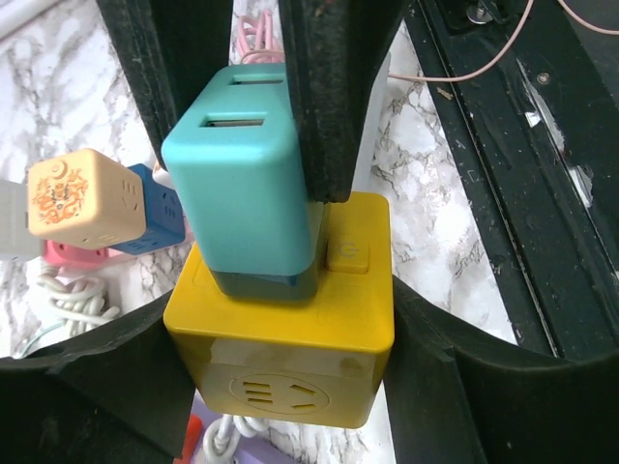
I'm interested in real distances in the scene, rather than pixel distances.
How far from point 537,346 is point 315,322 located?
0.970 ft

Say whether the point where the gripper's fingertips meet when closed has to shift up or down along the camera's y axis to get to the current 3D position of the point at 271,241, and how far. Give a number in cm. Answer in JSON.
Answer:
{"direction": "up", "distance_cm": 1.8}

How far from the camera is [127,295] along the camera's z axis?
0.391m

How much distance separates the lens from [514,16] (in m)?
0.387

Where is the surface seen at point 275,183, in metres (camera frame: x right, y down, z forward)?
(-0.007, -0.009, 0.067)

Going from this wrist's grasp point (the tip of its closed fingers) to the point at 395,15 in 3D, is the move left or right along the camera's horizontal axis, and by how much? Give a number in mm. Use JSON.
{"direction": "right", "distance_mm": 24}

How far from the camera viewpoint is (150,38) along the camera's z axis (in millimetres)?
68

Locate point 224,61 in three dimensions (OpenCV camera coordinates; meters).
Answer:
(-0.022, -0.045, 0.096)

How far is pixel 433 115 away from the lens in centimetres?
37.9

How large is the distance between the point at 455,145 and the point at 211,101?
341 mm

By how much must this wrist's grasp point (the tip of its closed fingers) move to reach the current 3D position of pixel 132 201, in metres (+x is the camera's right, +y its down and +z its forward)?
(-0.134, -0.046, 0.146)

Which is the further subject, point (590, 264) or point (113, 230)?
point (590, 264)

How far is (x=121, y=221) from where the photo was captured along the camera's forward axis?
0.910ft

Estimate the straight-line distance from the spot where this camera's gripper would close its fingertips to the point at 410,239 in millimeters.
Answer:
225

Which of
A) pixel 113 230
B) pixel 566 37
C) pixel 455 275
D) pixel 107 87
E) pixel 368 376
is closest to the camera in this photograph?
pixel 368 376

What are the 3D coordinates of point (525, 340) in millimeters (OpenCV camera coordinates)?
(178, 87, 313)

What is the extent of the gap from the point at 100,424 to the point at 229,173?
52 mm

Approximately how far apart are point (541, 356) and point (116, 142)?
48.5 centimetres

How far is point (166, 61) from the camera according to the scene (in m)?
0.071

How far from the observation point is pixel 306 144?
0.070 m

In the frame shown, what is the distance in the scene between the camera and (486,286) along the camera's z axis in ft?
1.074

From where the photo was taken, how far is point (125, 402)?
0.255ft

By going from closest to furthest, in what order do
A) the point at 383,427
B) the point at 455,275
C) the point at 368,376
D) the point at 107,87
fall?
1. the point at 368,376
2. the point at 383,427
3. the point at 455,275
4. the point at 107,87

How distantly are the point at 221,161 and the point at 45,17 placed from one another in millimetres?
660

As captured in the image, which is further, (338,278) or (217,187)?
(338,278)

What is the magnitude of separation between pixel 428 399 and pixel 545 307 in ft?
0.957
